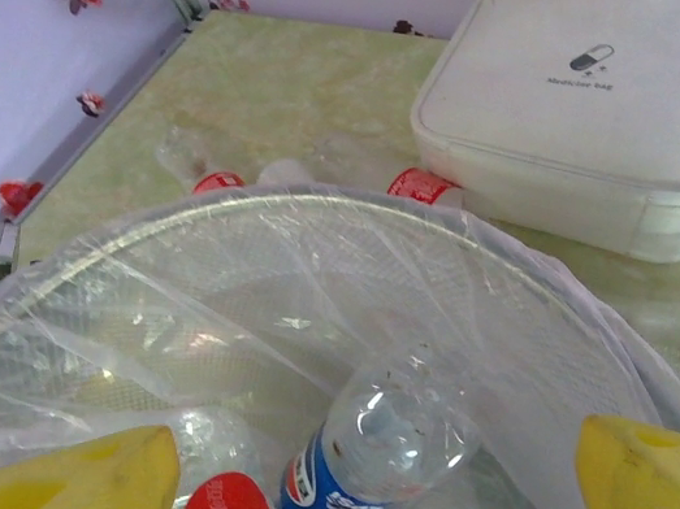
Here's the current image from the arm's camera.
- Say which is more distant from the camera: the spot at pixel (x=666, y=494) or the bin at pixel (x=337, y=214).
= bin at pixel (x=337, y=214)
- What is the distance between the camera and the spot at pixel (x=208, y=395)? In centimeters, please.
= 25.6
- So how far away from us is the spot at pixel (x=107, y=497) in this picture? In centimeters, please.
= 7.4
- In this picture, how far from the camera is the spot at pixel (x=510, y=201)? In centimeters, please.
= 42.6
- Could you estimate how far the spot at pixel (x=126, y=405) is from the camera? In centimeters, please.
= 23.4
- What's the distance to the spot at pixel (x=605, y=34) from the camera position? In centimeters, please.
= 42.0
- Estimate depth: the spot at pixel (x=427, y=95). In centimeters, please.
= 44.8
